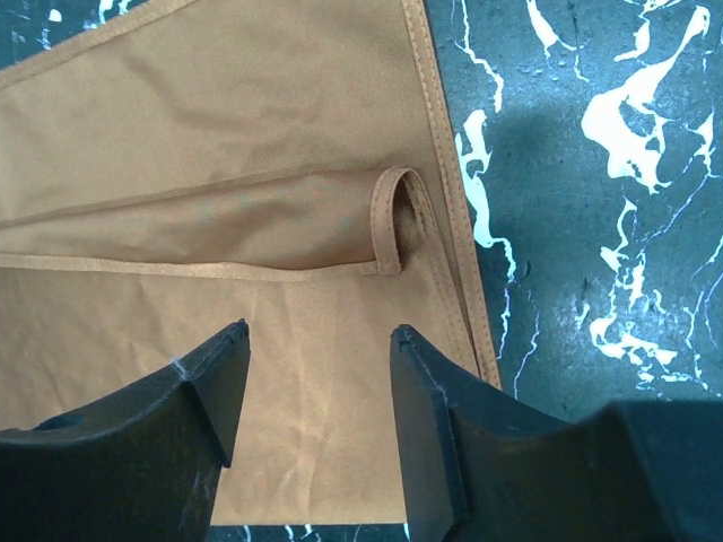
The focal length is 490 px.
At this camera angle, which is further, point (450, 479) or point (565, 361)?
point (565, 361)

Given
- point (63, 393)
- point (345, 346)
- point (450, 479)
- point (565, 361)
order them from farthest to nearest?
point (63, 393) → point (345, 346) → point (565, 361) → point (450, 479)

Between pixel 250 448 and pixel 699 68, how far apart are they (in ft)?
0.820

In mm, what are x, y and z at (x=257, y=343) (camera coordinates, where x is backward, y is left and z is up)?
(-237, 51, -36)

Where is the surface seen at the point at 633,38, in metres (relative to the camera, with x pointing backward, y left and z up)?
(-0.168, -0.091, 0.078)

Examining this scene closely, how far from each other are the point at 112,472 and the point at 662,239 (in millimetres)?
188

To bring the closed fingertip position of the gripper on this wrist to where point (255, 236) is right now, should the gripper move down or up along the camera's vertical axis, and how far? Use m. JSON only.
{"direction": "up", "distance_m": 0.035}

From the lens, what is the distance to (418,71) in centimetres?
18.6

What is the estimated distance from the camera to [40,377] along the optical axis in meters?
0.287

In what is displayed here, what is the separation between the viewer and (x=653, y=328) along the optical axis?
0.616 feet

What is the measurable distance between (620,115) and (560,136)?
0.79 inches

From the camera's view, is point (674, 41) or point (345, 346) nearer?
point (674, 41)

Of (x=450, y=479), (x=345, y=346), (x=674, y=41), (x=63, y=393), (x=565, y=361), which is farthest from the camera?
(x=63, y=393)

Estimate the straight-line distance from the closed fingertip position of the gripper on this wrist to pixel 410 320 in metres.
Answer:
0.074

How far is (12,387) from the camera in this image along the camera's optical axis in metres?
0.296

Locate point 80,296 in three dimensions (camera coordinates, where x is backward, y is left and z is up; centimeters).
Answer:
(-26.2, 15.5, -1.4)

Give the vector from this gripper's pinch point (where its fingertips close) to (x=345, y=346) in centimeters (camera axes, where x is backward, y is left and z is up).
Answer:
(-7.6, -0.6, -1.5)

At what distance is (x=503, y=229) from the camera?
19.5cm

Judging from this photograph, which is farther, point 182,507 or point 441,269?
point 441,269

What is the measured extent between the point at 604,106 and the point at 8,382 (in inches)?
13.98

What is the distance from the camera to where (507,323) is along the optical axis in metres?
0.203

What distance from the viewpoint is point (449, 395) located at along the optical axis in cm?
8.7

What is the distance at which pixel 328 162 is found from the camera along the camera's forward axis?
207 mm

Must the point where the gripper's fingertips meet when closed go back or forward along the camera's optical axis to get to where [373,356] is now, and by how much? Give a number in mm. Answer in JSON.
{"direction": "forward", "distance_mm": 74}

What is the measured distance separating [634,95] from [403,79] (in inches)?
3.19

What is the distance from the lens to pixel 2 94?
0.245 meters

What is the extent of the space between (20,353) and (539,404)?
0.960 ft
